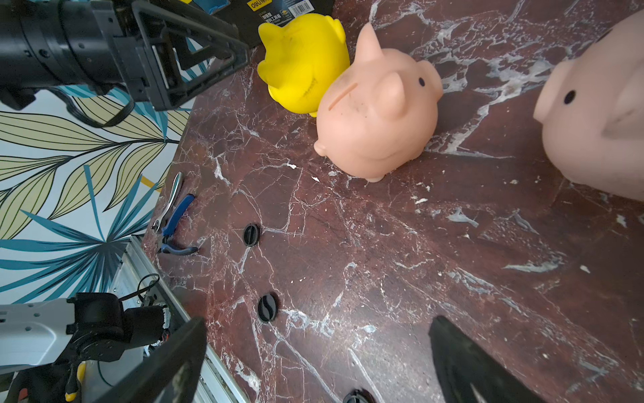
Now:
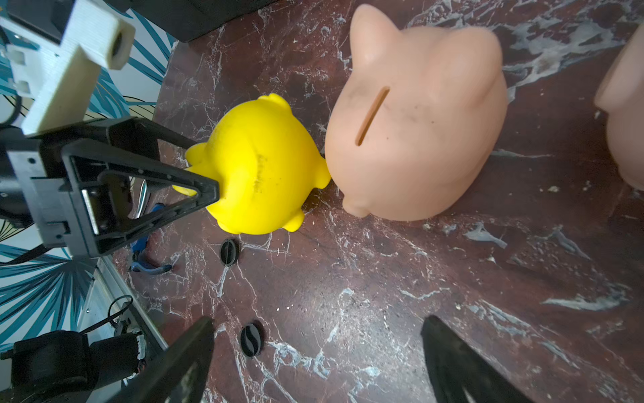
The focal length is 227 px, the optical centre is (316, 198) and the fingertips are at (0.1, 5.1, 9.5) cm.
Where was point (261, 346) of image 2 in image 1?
[275, 313]
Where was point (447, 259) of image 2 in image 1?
[433, 236]
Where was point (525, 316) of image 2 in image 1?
[490, 279]
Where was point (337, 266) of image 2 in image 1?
[344, 244]
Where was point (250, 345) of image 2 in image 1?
[266, 312]
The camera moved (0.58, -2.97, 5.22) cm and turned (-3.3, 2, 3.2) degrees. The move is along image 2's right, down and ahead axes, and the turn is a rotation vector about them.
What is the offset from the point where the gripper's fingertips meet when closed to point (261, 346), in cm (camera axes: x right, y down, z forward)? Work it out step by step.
Match in image 1: (275, 313)
Lens distortion: small
With the camera's turn undone = (275, 313) rotated by (3.3, -2, -3.2) degrees = (274, 300)
Parallax in y = 300 - 346 = -46 px
Pixels from centre = 300 - 198 = 102 px
Depth = (focal length * move down - pixels from centre * move ahead) / parallax = (227 * (-2.97) - 102 * 5.22) / (-46) = (-674.19 - 532.44) / (-46) = -1206.63 / (-46) = 26.2 cm
Right of the camera ≈ -6.4 cm
Down from the camera ≈ 15.9 cm
From the fingertips = (right, down, depth) - fingertips = (-6.4, 15.9, 26.2) - (0.1, 5.1, 9.5) = (-6.5, 10.8, 16.7) cm
Would the fingertips close on that exact spot? no
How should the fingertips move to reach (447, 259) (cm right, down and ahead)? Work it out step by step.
Match in image 1: (433, 236)
Lens distortion: small
With the camera's turn undone = (433, 236) rotated by (3.3, -2, -3.2) degrees = (424, 216)
Parallax in y = 216 - 259 = -43 px
Pixels from centre = 216 - 198 = 18 px
Depth = (focal length * move down - pixels from centre * move ahead) / parallax = (227 * (-2.97) - 18 * 5.22) / (-43) = (-674.19 - 93.96) / (-43) = -768.15 / (-43) = 17.9 cm
Right of the camera ≈ 10.4 cm
Down from the camera ≈ 4.5 cm
From the fingertips = (right, down, depth) - fingertips = (10.4, 4.5, 17.9) - (0.1, 5.1, 9.5) = (10.3, -0.6, 8.4) cm
Would the fingertips close on that exact spot? no
